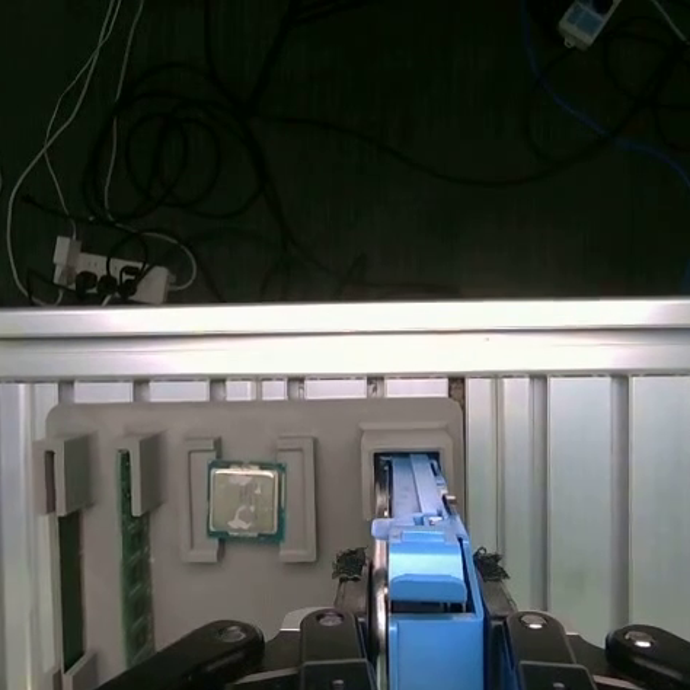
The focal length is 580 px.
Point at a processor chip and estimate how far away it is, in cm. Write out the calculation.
Location: (245, 502)
Opposite edges: (206, 499), (282, 501)
Size in the image = √((282 - 206)² + (501 - 499)²) = 76 px
Real size ≈ 3.6 cm
Distance = focal length × real size / size in the image = 580 × 3.6 / 76 = 27.5 cm
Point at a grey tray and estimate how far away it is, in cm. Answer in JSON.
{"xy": [251, 424], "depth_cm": 27.9}
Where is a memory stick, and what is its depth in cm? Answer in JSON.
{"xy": [133, 553], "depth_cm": 26.6}
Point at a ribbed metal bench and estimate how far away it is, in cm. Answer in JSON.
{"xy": [658, 435], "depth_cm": 27.9}
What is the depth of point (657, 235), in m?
1.076
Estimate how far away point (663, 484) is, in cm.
28.0
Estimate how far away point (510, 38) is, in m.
1.073
